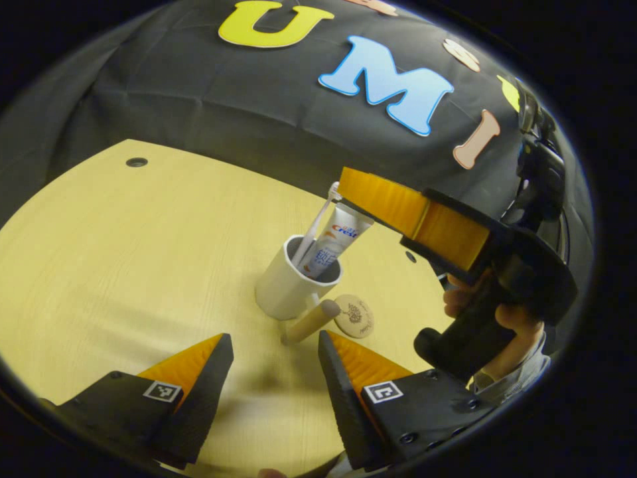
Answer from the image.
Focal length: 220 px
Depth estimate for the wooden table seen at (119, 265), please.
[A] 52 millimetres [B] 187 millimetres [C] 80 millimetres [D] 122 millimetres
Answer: B
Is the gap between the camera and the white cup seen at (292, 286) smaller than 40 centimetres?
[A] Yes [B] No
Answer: A
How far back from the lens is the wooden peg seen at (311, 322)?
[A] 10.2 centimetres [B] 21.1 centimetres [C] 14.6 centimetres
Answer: B
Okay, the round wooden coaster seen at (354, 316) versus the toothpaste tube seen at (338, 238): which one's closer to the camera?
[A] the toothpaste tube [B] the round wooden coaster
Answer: A
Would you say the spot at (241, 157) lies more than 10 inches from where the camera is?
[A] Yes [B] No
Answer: A
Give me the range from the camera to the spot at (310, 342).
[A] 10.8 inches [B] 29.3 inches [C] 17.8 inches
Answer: A
